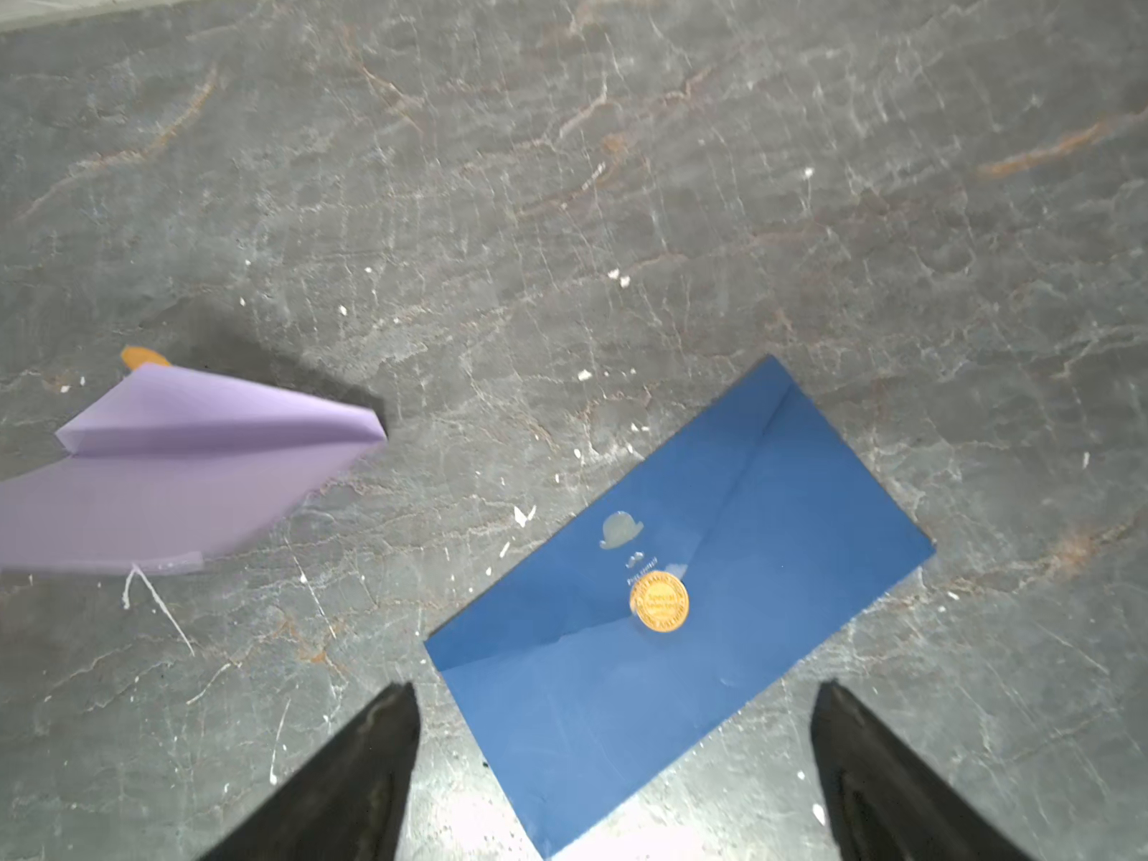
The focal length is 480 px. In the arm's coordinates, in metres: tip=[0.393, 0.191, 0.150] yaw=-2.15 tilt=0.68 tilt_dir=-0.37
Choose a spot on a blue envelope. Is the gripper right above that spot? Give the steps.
Blue envelope: pixel (703, 559)
Going straight down, the gripper lands at: (673, 608)
Error right in the image ≈ 0.015 m
Error up in the image ≈ 0.022 m
Image right, in the arm's axes = (cos(yaw), sin(yaw)) = (cos(-2.15), sin(-2.15)) = (-0.547, -0.837)
Image up, in the arm's axes = (-sin(yaw), cos(yaw)) = (0.837, -0.547)
Move = error right × image right + error up × image up = 0.015 × (-0.547, -0.837) + 0.022 × (0.837, -0.547) = (0.010, -0.025) m
New position = tip + move = (0.393, 0.191) + (0.010, -0.025) = (0.403, 0.166) m
Length of the move = √(0.010² + (-0.025)²) = 0.027 m
Lined up (within 0.02 m)? 0.027 ≥ 0.02, so no
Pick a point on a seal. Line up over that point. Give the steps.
Seal: pixel (660, 602)
Going straight down, the gripper lands at: (673, 608)
Error right in the image ≈ -0.005 m
Error up in the image ≈ 0.003 m
Image right, in the arm's axes = (cos(yaw), sin(yaw)) = (cos(-2.15), sin(-2.15)) = (-0.547, -0.837)
Image up, in the arm's axes = (-sin(yaw), cos(yaw)) = (0.837, -0.547)
Move = error right × image right + error up × image up = -0.005 × (-0.547, -0.837) + 0.003 × (0.837, -0.547) = (0.005, 0.003) m
New position = tip + move = (0.393, 0.191) + (0.005, 0.003) = (0.398, 0.194) m
Length of the move = √(0.005² + 0.003²) = 0.006 m
Already lined up (within 0.02 m)? 0.006 < 0.02, so yes
